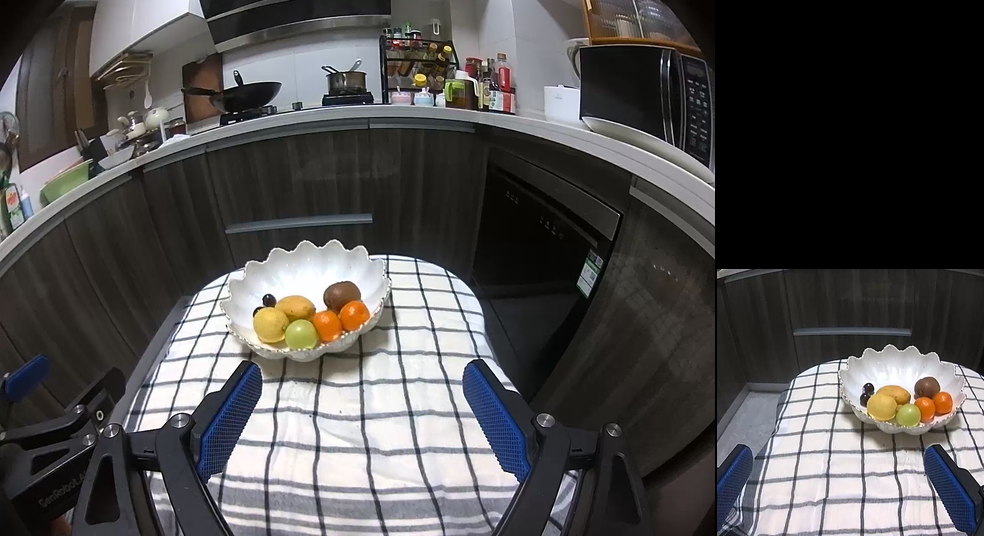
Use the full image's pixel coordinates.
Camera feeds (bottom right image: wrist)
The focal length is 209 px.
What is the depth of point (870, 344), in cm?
101.5
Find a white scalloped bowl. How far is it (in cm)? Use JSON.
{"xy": [895, 366], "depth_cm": 54.4}
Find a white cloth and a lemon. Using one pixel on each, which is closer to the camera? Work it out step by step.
White cloth: pixel (875, 496), depth ≈ 29.6 cm
Lemon: pixel (882, 406), depth ≈ 39.2 cm
Compare the depths: 29.6 < 39.2
Answer: white cloth
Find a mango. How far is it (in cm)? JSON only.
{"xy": [893, 393], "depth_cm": 43.5}
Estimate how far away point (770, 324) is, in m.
1.019
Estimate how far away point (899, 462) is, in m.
0.345
